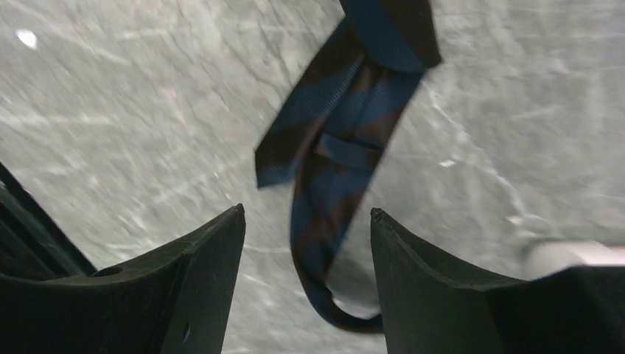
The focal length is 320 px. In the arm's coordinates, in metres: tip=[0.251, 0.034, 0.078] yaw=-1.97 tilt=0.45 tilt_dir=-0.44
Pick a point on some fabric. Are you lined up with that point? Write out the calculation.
Fabric: pixel (326, 139)
Going straight down, the gripper lands at: (307, 172)
Offset right in the picture ≈ 0.011 m
Offset up in the picture ≈ 0.022 m
Picture right, in the arm's axes = (cos(yaw), sin(yaw)) = (cos(-1.97), sin(-1.97)) = (-0.389, -0.921)
Picture up, in the arm's axes = (-sin(yaw), cos(yaw)) = (0.921, -0.389)
Move = offset right × picture right + offset up × picture up = 0.011 × (-0.389, -0.921) + 0.022 × (0.921, -0.389) = (0.016, -0.019) m
New position = tip + move = (0.251, 0.034) + (0.016, -0.019) = (0.267, 0.015) m
Distance to move = √(0.016² + (-0.019)²) = 0.025 m
Lined up (within 0.02 m)? 0.025 ≥ 0.02, so no
